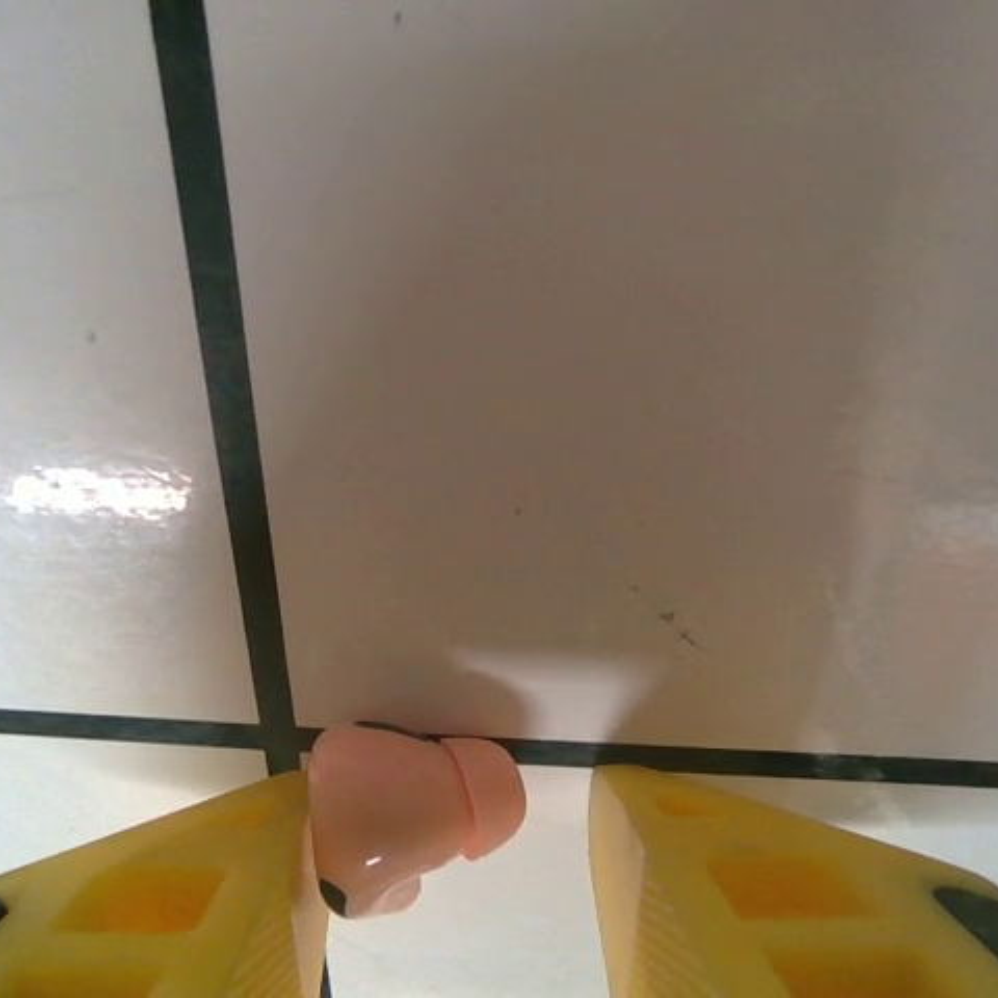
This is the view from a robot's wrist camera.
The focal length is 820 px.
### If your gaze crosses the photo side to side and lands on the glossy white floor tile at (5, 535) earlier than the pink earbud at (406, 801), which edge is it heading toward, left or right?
Right.

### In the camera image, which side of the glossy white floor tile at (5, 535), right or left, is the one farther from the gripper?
Left.

